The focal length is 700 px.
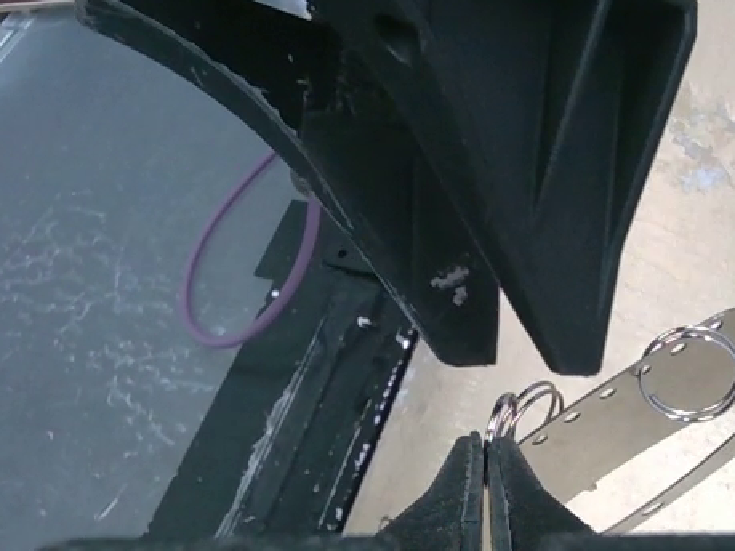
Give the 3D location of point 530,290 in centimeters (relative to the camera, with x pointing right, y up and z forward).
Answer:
(3.3, -0.3, 13.6)

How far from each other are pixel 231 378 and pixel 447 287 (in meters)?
0.315

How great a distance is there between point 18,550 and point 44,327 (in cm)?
15.8

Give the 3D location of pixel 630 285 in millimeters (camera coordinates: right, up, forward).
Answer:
(163, -6, 412)

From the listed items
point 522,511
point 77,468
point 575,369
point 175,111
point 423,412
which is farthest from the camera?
point 175,111

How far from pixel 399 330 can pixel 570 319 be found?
0.309 m

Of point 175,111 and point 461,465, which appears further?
point 175,111

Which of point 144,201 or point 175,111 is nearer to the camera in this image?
point 144,201

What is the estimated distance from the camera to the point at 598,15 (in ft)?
0.418

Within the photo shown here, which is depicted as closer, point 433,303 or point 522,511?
point 522,511

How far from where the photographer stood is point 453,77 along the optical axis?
119mm

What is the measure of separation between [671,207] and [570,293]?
33.3 centimetres

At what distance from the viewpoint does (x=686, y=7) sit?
0.131 metres

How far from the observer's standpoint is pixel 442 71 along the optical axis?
4.61 inches

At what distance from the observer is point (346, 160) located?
16.4 centimetres

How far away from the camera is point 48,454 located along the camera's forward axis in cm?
48.0

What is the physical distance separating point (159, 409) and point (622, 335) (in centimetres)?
29.6

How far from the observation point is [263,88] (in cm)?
15.7

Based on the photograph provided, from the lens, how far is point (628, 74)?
14.1 centimetres

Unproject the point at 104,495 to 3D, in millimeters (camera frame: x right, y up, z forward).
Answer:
(-157, -134, 450)

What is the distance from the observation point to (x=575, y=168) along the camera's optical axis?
0.458ft

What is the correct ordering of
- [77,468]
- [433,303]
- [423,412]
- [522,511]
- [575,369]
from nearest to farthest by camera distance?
[522,511], [575,369], [433,303], [423,412], [77,468]

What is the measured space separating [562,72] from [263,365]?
0.359 metres
